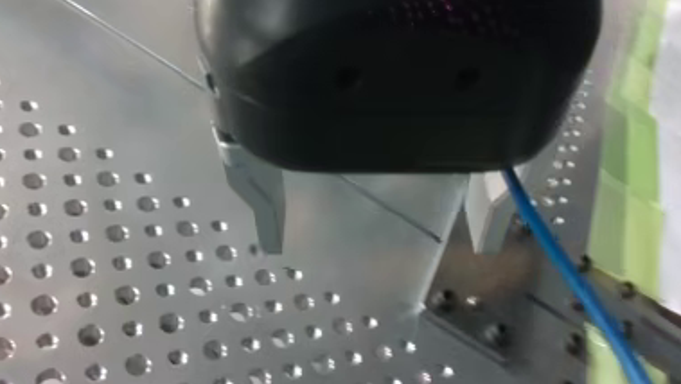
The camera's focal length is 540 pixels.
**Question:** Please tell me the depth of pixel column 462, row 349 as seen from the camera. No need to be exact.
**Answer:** 0.25 metres

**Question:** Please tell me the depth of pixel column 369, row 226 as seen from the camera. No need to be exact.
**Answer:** 0.28 metres

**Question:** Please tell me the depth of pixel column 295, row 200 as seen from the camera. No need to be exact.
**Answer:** 0.27 metres

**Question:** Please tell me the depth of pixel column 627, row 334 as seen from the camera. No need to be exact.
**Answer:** 0.30 metres

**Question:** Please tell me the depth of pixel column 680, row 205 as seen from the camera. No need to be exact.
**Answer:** 0.40 metres

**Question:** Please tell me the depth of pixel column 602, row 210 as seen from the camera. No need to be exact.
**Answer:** 0.36 metres

